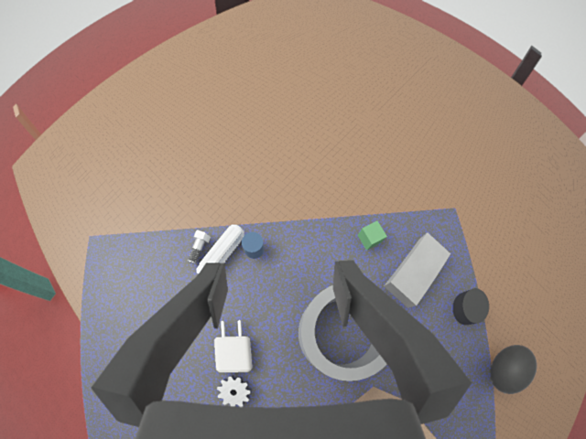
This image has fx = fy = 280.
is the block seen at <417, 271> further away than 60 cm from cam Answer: No
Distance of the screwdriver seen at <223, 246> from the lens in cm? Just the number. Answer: 31.6
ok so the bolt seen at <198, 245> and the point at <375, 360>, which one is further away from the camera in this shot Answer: bolt seen at <198, 245>
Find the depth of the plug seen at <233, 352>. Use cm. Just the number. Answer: 26.8
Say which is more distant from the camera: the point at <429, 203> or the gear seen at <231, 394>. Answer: point at <429, 203>
